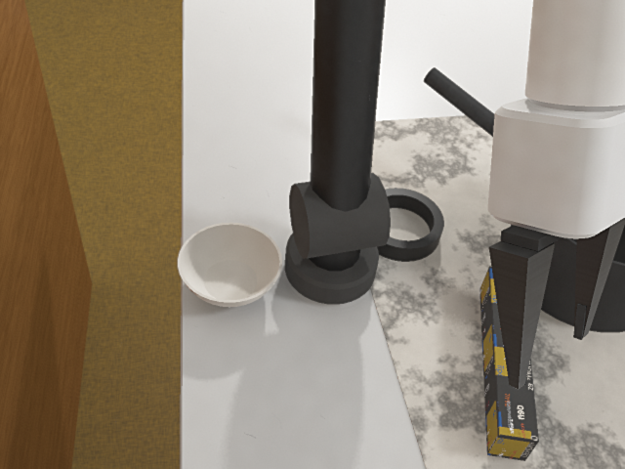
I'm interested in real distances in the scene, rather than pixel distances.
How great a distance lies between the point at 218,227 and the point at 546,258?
0.52m

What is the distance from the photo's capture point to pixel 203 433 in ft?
2.22

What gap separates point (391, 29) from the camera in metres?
1.18

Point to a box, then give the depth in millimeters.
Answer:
(500, 398), 678 millimeters

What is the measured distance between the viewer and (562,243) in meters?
0.74

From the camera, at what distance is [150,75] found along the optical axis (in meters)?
2.38

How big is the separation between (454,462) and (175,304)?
119.2 centimetres

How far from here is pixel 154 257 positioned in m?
1.86

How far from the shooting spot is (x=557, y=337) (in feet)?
2.58

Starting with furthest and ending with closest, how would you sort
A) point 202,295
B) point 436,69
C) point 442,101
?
point 442,101
point 436,69
point 202,295

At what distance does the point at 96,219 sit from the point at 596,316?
1474 mm

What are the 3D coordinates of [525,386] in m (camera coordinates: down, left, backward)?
(0.147, -0.207, -0.689)

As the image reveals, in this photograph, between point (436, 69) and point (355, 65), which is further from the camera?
point (436, 69)

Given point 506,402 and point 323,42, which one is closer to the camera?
point 323,42

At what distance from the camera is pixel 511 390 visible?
685mm

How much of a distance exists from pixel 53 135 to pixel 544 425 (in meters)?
1.08

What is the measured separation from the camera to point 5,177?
1.06 meters

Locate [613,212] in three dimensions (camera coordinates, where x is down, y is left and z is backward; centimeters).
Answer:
(-1.0, -14.1, -33.2)
